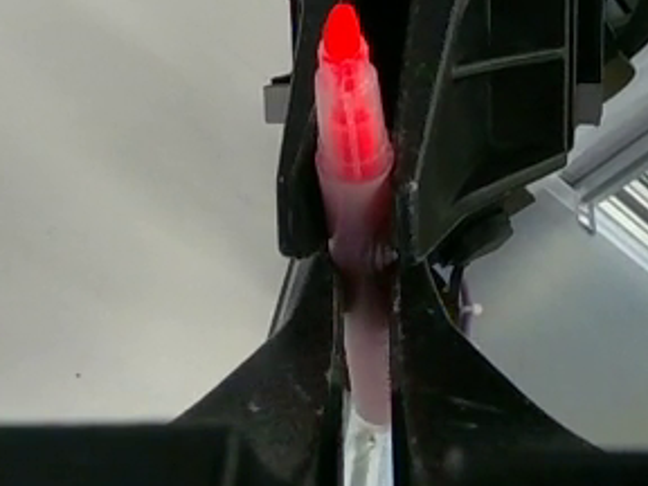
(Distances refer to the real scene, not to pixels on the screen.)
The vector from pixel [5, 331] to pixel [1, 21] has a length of 20.3 cm.
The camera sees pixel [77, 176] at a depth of 50.6 cm.
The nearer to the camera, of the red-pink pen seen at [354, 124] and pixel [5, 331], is the red-pink pen seen at [354, 124].
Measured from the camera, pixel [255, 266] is 56.0 cm away.
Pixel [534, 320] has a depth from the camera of 73.0 cm.
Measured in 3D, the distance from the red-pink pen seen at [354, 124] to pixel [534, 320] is 64.5 cm.
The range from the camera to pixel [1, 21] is 52.7 cm.
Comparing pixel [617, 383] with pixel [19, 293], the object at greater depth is pixel [617, 383].
